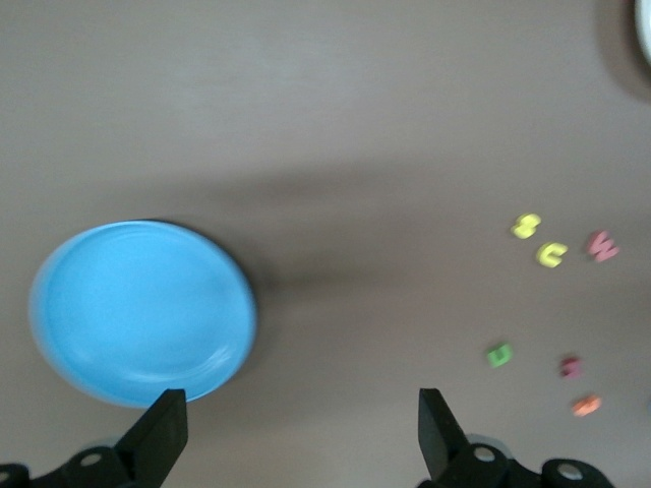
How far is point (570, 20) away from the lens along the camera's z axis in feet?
1.196

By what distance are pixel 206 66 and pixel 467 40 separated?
23.8cm

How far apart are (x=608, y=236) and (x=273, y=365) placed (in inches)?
15.87

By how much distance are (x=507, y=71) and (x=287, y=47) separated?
20.8 cm

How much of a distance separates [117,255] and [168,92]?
0.531 ft

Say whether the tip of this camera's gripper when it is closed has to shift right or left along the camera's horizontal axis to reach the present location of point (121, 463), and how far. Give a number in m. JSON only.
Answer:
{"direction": "left", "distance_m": 0.045}

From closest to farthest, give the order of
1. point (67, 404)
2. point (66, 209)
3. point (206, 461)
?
1. point (66, 209)
2. point (67, 404)
3. point (206, 461)

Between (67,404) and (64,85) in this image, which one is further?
(67,404)

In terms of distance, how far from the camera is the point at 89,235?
35.2 cm

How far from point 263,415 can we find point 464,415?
249mm

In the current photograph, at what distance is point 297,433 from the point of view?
1.554 ft

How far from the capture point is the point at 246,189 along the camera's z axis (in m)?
0.380

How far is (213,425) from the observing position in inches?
18.01

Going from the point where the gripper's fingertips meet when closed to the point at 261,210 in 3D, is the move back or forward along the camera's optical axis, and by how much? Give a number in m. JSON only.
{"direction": "forward", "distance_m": 0.224}

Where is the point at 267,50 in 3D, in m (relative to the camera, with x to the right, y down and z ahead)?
(-0.054, -0.175, 0.346)

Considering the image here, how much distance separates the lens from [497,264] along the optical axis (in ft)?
1.422

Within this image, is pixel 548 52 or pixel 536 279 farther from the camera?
pixel 536 279

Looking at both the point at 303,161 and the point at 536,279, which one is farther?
the point at 536,279

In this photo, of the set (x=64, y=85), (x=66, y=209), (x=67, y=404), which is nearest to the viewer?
(x=64, y=85)

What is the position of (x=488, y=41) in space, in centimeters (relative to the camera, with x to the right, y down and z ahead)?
(14.9, -19.2, 36.3)

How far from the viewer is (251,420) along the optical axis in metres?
0.461

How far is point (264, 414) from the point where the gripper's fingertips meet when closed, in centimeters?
33.0

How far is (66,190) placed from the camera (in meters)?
0.363

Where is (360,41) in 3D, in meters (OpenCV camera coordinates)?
(0.029, -0.186, 0.351)

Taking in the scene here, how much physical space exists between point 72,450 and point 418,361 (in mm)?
411

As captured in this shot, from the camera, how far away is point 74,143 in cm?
35.2

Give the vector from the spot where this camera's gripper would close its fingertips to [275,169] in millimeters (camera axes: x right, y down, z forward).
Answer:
(-41, -138, 213)
